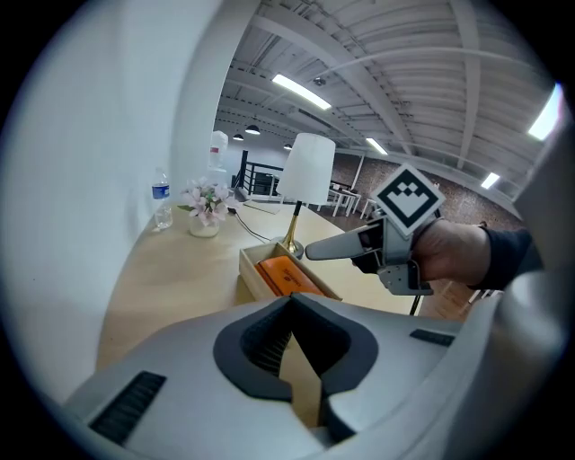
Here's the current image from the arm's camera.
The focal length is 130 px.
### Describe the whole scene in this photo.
A light wooden table stands against a white wall, with a lamp, a vase of flowers, a water bottle and a box holding an orange item on it. A person's hand is on the right, near a grey device with a black and white square marker. Behind is a large room with a white beamed ceiling, bright lights, a brick wall and more tables.

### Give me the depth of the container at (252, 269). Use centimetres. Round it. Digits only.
26

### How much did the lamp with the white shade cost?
The photo can't show its price.

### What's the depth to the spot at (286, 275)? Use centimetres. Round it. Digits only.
27

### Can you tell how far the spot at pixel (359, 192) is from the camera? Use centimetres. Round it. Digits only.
454

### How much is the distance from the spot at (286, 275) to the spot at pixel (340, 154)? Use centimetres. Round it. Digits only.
591

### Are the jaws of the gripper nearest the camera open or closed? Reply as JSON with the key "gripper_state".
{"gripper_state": "open"}

